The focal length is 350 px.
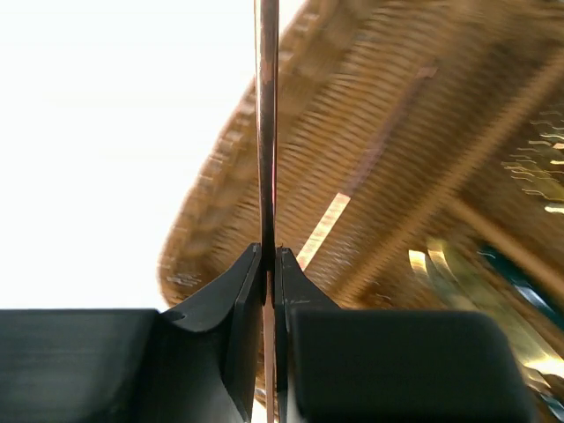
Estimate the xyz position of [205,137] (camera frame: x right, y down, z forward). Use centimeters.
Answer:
(-6.7, -6.8, 30.5)

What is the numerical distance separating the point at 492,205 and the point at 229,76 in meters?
0.220

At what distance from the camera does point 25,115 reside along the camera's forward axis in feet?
1.169

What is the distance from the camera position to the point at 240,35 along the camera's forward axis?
28.0 centimetres

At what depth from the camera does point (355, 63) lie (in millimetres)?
239

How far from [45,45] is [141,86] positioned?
101 millimetres

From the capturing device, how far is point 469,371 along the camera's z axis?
30mm

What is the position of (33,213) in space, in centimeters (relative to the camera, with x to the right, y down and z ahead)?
(-29.8, -0.1, 41.0)

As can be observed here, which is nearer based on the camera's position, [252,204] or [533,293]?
[533,293]

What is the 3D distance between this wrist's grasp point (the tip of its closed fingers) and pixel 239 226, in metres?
0.146

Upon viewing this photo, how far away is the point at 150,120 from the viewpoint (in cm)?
32.6

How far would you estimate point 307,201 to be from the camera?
268 millimetres

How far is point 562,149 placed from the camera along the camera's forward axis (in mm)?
202

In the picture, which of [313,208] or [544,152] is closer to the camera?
[544,152]

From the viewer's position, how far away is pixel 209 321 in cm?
6.9

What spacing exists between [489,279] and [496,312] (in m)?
0.022

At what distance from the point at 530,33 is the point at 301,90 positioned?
0.127 m

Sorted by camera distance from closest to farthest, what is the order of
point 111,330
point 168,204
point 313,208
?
point 111,330
point 313,208
point 168,204

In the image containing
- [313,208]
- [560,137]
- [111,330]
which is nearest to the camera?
[111,330]

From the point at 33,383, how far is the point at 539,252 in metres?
0.255

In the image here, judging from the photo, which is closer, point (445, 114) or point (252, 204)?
point (445, 114)

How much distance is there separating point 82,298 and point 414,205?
0.371 metres

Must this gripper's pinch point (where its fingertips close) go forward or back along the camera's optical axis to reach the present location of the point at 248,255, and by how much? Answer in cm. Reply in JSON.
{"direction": "back", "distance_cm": 2.1}

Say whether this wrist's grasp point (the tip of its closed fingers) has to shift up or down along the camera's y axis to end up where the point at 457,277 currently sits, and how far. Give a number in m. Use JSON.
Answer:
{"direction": "down", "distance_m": 0.026}

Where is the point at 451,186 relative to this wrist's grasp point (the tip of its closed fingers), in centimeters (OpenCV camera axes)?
(9.6, -3.2, 3.3)

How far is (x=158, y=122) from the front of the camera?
1.059 feet

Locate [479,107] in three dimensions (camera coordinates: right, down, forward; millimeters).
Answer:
(125, -68, 217)
